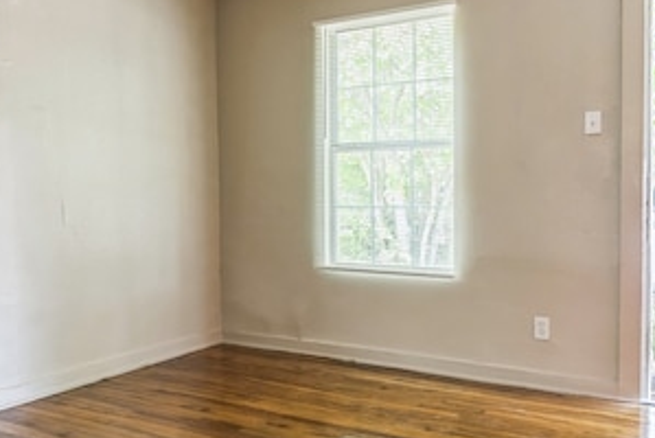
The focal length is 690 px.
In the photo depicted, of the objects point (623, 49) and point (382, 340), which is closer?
point (623, 49)

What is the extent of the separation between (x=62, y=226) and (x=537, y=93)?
270cm

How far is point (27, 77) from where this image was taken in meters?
3.54

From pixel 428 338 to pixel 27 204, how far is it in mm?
2374

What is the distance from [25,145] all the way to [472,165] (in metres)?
2.44

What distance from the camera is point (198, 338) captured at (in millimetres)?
4745

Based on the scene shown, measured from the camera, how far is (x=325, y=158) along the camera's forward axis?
4483mm

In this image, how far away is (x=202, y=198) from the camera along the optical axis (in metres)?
4.78

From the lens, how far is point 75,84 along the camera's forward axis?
3809 millimetres

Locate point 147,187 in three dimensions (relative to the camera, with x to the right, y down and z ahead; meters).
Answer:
(-1.15, -0.21, 4.33)

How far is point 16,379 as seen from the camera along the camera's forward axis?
355 cm

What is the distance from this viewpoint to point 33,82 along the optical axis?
3.57 m

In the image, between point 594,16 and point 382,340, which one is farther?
point 382,340

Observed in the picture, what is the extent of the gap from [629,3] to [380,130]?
1548 mm

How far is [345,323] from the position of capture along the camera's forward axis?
14.5 feet

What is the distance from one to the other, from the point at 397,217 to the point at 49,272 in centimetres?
204

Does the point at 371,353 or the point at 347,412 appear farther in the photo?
the point at 371,353

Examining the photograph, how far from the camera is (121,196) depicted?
4143 millimetres

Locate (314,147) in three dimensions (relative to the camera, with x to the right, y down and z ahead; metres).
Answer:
(-0.09, -0.47, 4.46)

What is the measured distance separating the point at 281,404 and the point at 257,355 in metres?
1.05

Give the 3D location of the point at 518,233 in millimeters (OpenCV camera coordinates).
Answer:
(1032, 69, 3819)
